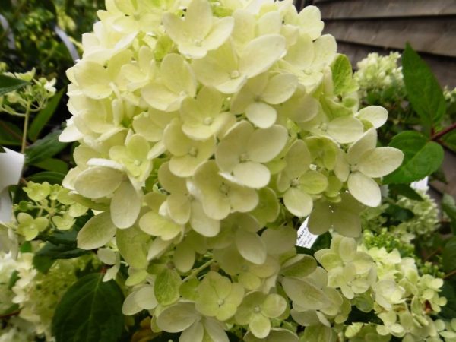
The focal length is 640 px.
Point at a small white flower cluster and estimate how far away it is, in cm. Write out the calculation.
Position in the image: (379, 73)
Endpoints: (355, 78), (401, 68)
Size in pixels = √((401 - 355)² + (78 - 68)²) = 47 px
True size ≈ 5.3 cm
Distance = focal length · true size / size in pixels = 640 · 5.3 / 47 = 72.2 cm
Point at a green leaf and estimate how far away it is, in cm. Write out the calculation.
Position in the image: (422, 89)
Endpoints: (406, 44), (435, 125)
Size in pixels = √((435 - 406)² + (125 - 44)²) = 86 px
True size ≈ 5.7 cm
Distance = focal length · true size / size in pixels = 640 · 5.7 / 86 = 42.4 cm
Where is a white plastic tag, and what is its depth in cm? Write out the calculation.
Position in the image: (305, 235)
Endpoints: (304, 220), (307, 248)
Size in pixels = √((307 - 304)² + (248 - 220)²) = 28 px
True size ≈ 1.9 cm
Distance = focal length · true size / size in pixels = 640 · 1.9 / 28 = 43.4 cm
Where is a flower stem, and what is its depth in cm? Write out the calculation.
Position in the image: (25, 129)
Endpoints: (22, 153), (28, 105)
Size in pixels = √((28 - 22)² + (153 - 105)²) = 48 px
True size ≈ 3.2 cm
Distance = focal length · true size / size in pixels = 640 · 3.2 / 48 = 42.7 cm
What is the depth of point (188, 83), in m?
0.29
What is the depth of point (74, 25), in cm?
99.3
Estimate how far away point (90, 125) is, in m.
0.31
